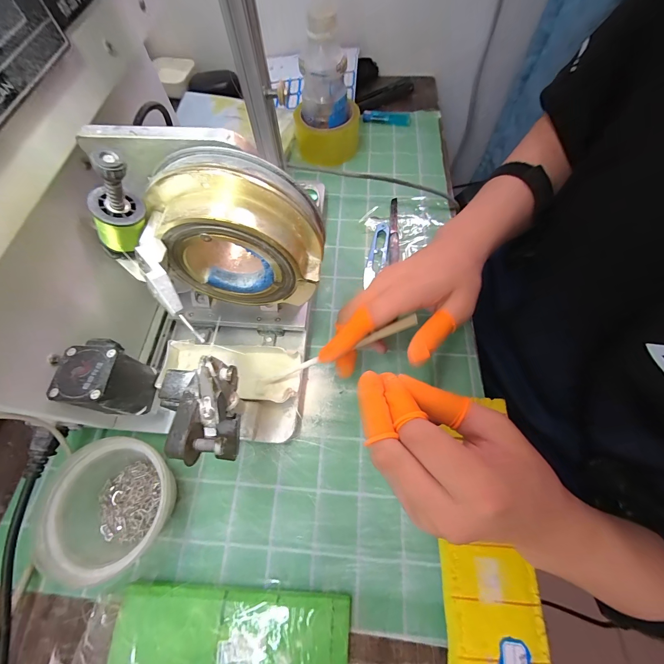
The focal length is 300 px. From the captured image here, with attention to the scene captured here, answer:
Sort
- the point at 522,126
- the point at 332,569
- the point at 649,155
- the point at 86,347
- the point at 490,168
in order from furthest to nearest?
the point at 490,168 > the point at 522,126 > the point at 649,155 > the point at 332,569 > the point at 86,347

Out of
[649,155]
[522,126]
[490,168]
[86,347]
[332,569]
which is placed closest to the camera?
[86,347]

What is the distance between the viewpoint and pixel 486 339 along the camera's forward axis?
0.369 m

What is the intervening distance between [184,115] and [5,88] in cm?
44.4

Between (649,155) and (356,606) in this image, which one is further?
(649,155)

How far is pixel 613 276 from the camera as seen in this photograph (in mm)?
317

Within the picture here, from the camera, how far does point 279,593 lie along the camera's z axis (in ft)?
0.791

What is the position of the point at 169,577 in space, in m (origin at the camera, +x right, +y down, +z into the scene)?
(-0.135, 0.205, 0.251)

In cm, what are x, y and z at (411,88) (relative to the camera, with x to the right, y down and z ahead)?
(14.1, -43.1, 53.1)

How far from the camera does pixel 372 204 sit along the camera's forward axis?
16.87 inches

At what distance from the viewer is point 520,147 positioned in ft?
1.132

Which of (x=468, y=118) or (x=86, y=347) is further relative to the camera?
(x=468, y=118)

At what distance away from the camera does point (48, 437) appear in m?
0.253

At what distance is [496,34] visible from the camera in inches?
20.35

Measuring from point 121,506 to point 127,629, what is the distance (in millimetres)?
88

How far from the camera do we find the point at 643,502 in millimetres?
234

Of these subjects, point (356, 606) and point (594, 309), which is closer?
point (356, 606)

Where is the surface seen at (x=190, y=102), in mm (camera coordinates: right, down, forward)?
(-240, -388, 508)

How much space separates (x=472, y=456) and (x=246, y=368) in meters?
0.218

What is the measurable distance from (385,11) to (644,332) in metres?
0.604

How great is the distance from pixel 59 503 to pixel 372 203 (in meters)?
0.463

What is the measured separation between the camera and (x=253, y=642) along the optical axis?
0.226m

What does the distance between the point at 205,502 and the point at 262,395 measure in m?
0.109
